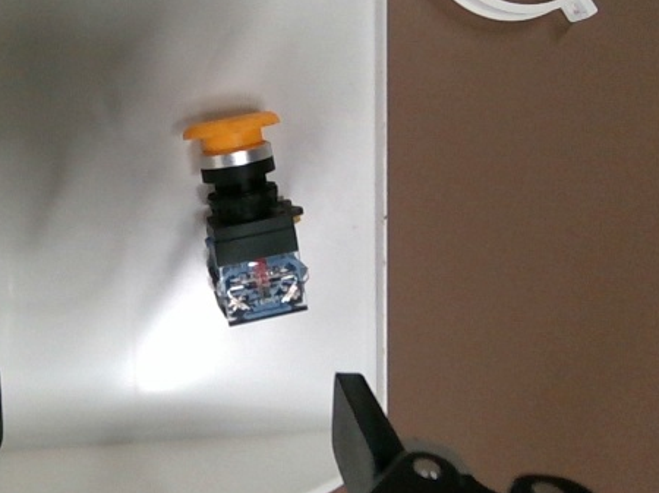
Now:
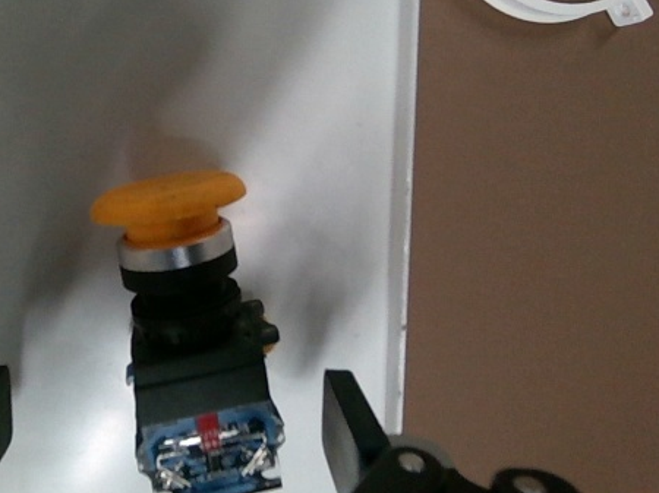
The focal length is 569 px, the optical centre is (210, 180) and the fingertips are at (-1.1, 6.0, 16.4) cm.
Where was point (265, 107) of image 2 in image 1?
[288, 73]
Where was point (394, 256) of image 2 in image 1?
[377, 170]
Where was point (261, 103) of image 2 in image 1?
[285, 70]
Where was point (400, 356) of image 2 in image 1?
[383, 238]
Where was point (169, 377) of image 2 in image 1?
[235, 235]
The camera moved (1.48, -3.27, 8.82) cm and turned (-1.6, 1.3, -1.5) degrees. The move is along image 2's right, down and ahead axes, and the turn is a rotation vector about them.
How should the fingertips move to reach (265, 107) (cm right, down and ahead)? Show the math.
In image 1: (288, 73)
Lens distortion: small
Corrected for the turn = (288, 73) rotated by (1.6, -1.3, 1.5) degrees = (278, 59)
Shift in y = 59 − 107 = -48 px
Pixels from centre = 59 − 180 = -121 px
Depth = (focal length × move down − pixels from centre × move ahead) / shift = (569 × (-3.27) − (-121) × 8.82) / (-48) = (-1860.63 − (-1067.22)) / (-48) = -793.41 / (-48) = 16.5 cm
Right of the camera = (x − centre x) × depth / focal length = (265 − 210) × 16.5 / 569 = 1.6 cm
Down from the camera = (y − centre y) × depth / focal length = (107 − 180) × 16.5 / 569 = -2.1 cm
Offset = (right, down, depth) − fingertips = (1.6, -2.1, 16.5) − (-1.1, 6.0, 16.4) = (2.7, -8.1, 0.1) cm
Would the fingertips close on that exact spot? no
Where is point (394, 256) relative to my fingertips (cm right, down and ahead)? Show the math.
In image 1: (377, 170)
Lens distortion: small
Corrected for the turn = (377, 170) rotated by (1.6, -1.3, 1.5) degrees = (364, 158)
Shift in y = 158 − 256 = -98 px
Pixels from centre = 158 − 180 = -22 px
Depth = (focal length × move down − pixels from centre × move ahead) / shift = (569 × (-3.27) − (-22) × 8.82) / (-98) = (-1860.63 − (-194.04)) / (-98) = -1666.59 / (-98) = 17.0 cm
Right of the camera = (x − centre x) × depth / focal length = (394 − 210) × 17.0 / 569 = 5.5 cm
Down from the camera = (y − centre y) × depth / focal length = (256 − 180) × 17.0 / 569 = 2.3 cm
Offset = (right, down, depth) − fingertips = (5.5, 2.3, 17.0) − (-1.1, 6.0, 16.4) = (6.6, -3.7, 0.6) cm
Would the fingertips close on that exact spot? no
